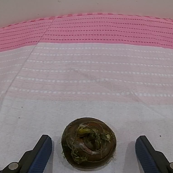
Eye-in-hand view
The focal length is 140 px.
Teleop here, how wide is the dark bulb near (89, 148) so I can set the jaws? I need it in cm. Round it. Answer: 4 centimetres
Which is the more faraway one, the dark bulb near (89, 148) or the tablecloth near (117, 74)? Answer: the tablecloth
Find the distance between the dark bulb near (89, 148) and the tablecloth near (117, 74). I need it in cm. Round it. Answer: 11 centimetres
